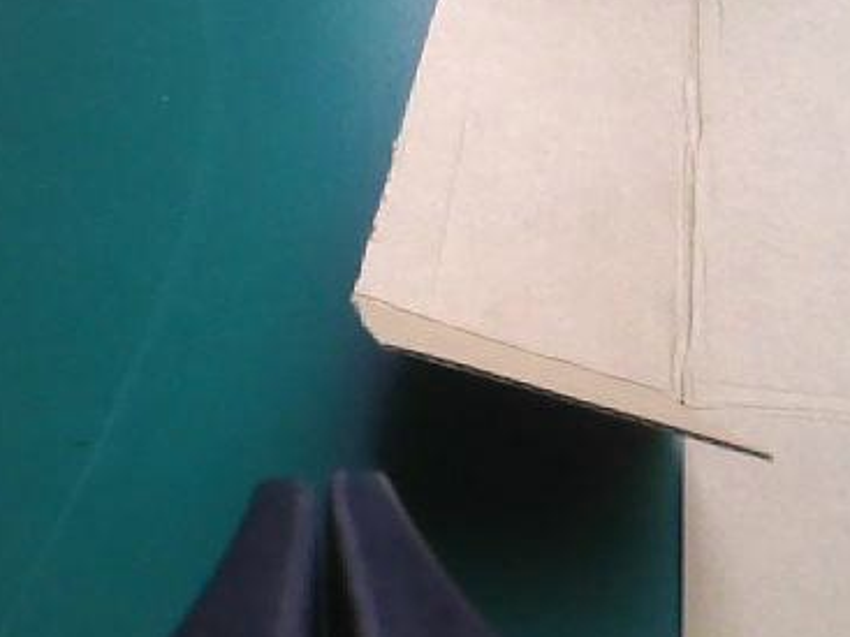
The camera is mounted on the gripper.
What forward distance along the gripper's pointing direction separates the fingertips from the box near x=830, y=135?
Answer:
Something like 0.266 m.
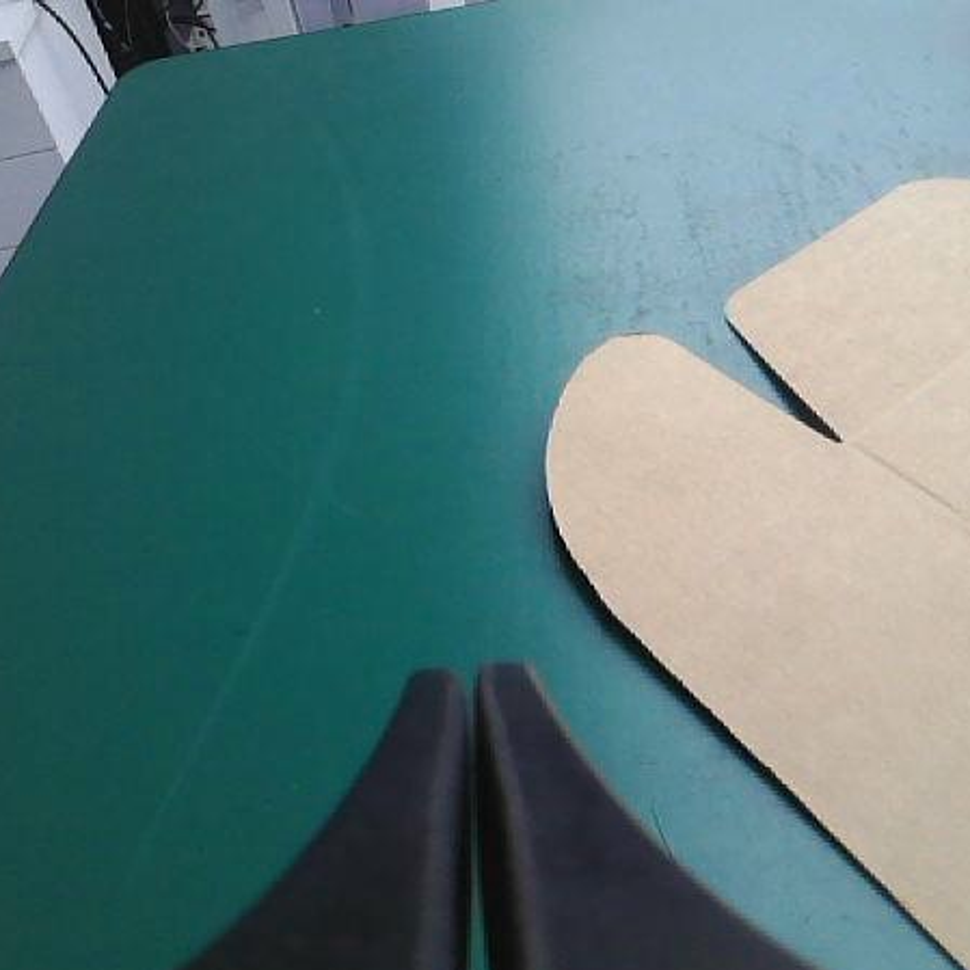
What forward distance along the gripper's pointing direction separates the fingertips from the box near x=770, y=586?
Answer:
Something like 0.183 m.
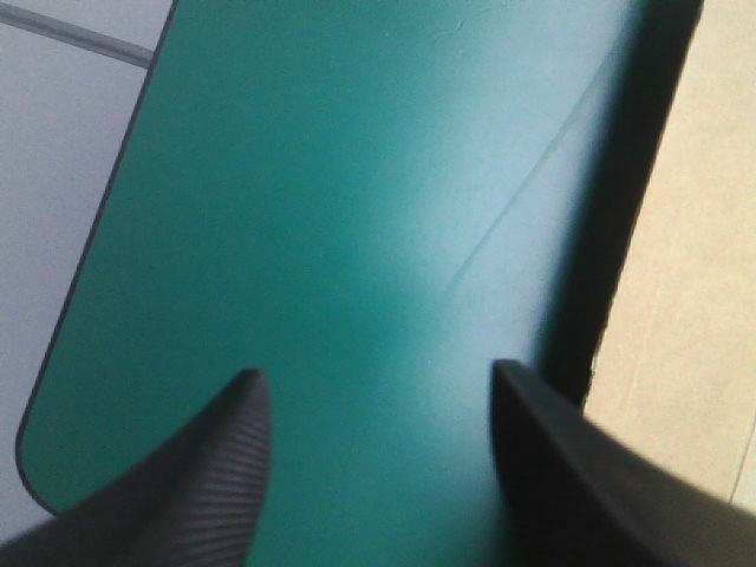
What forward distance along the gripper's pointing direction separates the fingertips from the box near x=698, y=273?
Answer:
Something like 0.128 m.
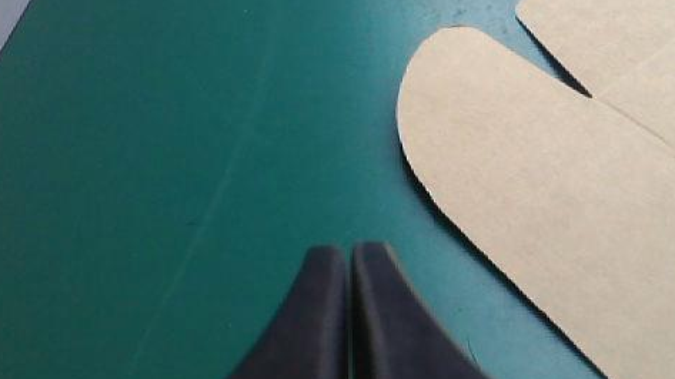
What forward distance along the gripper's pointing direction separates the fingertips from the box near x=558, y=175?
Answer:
Something like 0.191 m.
